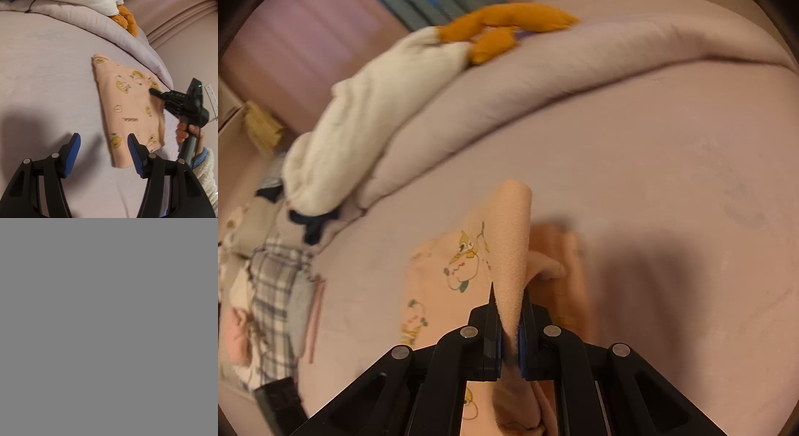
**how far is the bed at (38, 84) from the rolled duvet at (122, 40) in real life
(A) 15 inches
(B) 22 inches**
A

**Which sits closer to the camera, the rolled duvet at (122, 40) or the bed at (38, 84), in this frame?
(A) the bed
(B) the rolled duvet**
A

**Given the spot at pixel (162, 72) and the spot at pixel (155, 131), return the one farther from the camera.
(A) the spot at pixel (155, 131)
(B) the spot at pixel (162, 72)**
B

